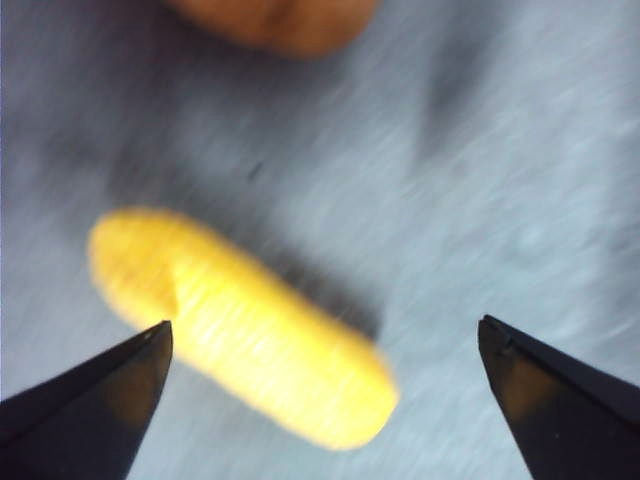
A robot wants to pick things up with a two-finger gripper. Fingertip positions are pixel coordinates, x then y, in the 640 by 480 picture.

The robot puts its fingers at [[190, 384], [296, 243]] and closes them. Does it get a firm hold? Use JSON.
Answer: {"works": true}

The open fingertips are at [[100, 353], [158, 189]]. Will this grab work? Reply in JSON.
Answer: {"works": false, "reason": "off_balance"}

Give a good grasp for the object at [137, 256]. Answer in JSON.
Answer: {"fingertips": [[204, 379], [299, 260]]}

